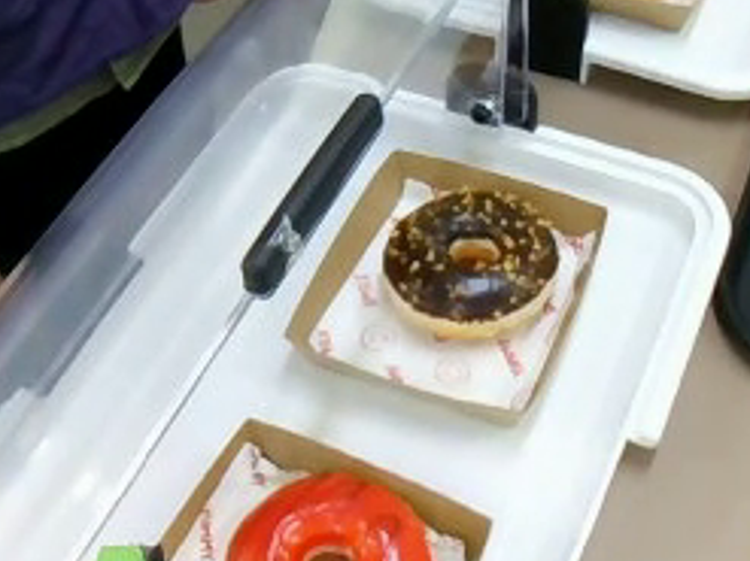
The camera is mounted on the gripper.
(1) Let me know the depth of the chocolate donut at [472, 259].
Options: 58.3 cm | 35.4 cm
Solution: 58.3 cm
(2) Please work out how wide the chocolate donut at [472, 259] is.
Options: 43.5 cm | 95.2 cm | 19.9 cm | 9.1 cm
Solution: 9.1 cm
